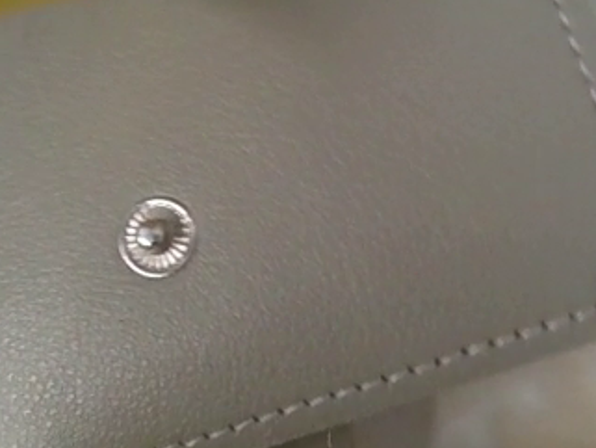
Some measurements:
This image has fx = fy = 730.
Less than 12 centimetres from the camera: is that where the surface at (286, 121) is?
Yep

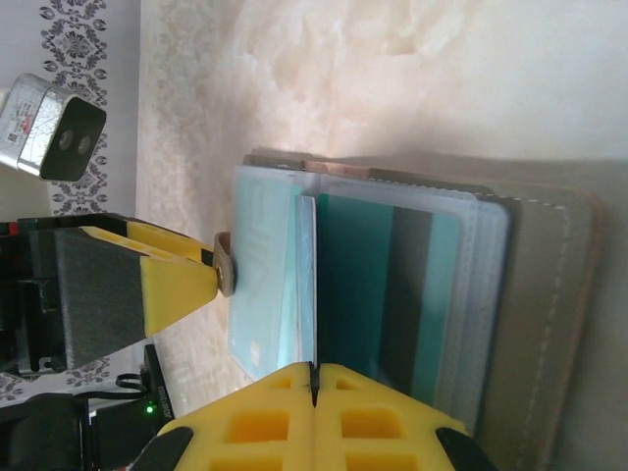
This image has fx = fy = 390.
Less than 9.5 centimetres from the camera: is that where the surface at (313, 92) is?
Nope

